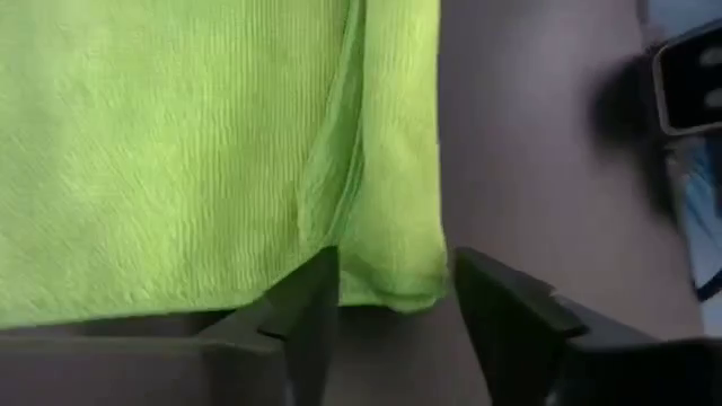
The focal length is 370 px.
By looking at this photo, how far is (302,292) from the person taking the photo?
76 millimetres

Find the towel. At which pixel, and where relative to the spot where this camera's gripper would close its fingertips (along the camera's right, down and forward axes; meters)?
[169,158], offset (-0.068, -0.033, -0.002)

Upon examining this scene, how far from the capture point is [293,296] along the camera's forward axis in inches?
2.92

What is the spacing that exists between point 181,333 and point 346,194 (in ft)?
0.212

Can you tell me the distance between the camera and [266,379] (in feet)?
0.169

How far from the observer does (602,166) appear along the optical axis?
165 millimetres

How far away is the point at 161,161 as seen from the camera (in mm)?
107

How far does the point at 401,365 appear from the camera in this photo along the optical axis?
0.128m

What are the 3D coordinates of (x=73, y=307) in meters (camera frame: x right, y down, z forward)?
(-0.079, 0.027, 0.098)

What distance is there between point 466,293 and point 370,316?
42 mm

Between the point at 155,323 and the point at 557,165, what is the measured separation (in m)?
0.162

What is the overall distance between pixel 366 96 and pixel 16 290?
10.5 centimetres

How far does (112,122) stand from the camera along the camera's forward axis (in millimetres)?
105

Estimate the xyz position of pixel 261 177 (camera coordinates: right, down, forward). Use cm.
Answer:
(-3.2, -0.9, 11.4)

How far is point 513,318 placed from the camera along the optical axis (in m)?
0.072

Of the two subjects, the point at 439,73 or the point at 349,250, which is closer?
the point at 349,250

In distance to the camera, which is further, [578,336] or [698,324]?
[698,324]

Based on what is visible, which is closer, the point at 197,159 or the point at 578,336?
the point at 578,336
